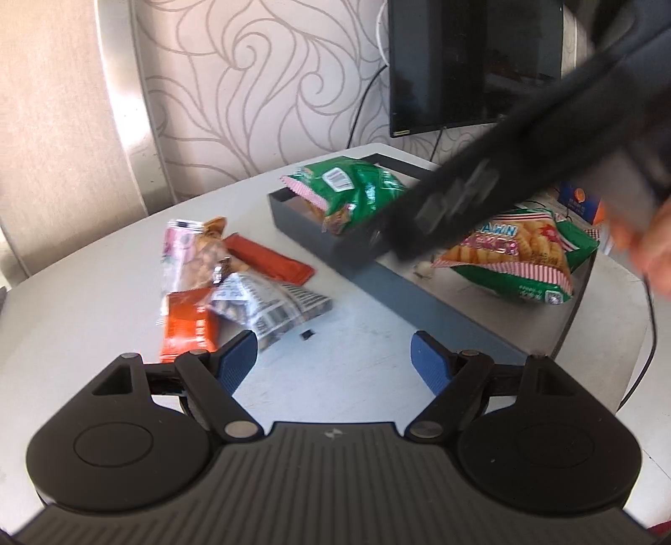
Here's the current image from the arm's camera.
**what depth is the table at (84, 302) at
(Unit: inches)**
10.7

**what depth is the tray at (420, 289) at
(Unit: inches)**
8.0

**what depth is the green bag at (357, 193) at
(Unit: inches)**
10.7

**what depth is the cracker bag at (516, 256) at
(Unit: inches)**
7.6

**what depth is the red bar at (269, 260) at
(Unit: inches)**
11.3

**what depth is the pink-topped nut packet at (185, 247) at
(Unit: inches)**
10.2

